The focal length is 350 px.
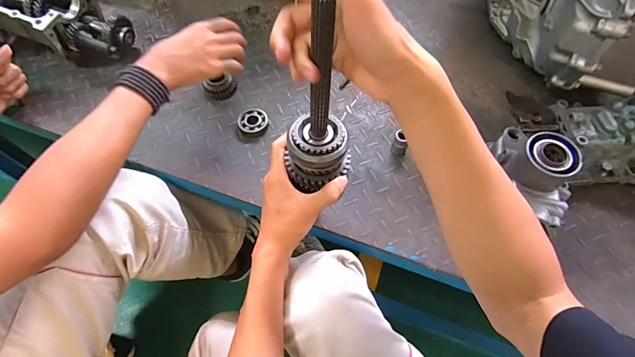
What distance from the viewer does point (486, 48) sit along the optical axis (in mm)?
744

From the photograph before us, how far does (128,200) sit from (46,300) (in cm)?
14.7

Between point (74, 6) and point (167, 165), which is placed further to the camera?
point (74, 6)

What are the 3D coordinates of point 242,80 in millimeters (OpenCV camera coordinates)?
(-144, -190, 683)

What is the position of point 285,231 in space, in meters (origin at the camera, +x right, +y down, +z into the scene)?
(-0.036, 0.061, 0.407)

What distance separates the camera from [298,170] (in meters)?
0.415

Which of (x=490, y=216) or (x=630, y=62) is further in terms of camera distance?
(x=630, y=62)

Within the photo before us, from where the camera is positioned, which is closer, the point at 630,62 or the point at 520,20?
the point at 630,62

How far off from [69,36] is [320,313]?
0.655 m

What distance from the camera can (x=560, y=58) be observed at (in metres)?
0.545

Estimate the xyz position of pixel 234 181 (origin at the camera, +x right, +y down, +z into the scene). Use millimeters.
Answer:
(-133, 4, 566)

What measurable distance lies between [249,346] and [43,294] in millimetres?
267

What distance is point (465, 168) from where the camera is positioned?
30.2cm

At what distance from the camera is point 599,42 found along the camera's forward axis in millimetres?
492

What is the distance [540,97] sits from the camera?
0.649m

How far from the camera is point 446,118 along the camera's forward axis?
0.291 m

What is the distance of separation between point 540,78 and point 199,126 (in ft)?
2.042

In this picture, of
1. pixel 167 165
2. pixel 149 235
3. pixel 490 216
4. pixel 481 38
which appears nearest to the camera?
pixel 490 216

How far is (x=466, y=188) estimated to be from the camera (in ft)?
0.996

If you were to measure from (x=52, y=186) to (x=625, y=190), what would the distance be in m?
0.792

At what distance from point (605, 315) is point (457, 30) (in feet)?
1.887

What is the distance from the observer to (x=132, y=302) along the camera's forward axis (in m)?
1.148

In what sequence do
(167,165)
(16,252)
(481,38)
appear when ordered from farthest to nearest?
(481,38) > (167,165) > (16,252)
